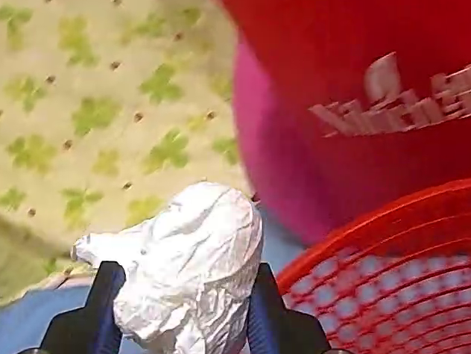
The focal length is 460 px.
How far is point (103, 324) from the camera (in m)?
0.094
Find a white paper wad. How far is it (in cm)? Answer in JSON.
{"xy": [198, 284], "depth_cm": 10.9}
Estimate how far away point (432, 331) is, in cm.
25.6
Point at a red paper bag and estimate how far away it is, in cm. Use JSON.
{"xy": [468, 13], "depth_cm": 22.7}
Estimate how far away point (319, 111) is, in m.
0.381
